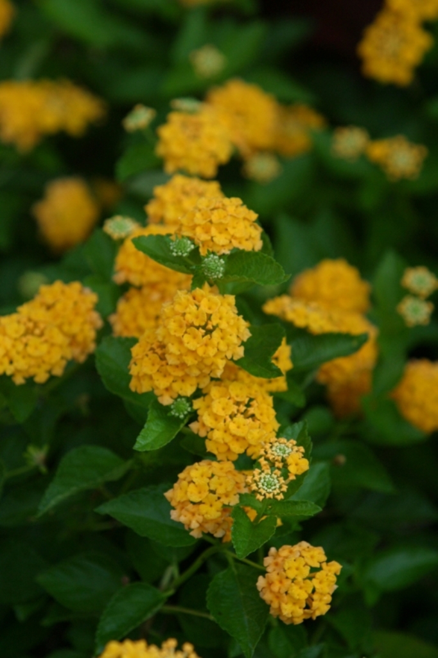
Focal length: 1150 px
Less than 200 millimeters between the lens and the spot at [295, 474]?
Answer: no
What distance separates the spot at [295, 474] from the green leaf @ [148, 516]?
Answer: about 59 millimeters
Where along the depth axis is the green leaf @ [148, 516], counting from the camera?
Answer: about 422 millimeters
Would you say the spot at [214, 414] or the spot at [413, 426] is farther from the camera?
Answer: the spot at [413, 426]
distance from camera to the spot at [325, 281]?
Answer: about 551 millimeters
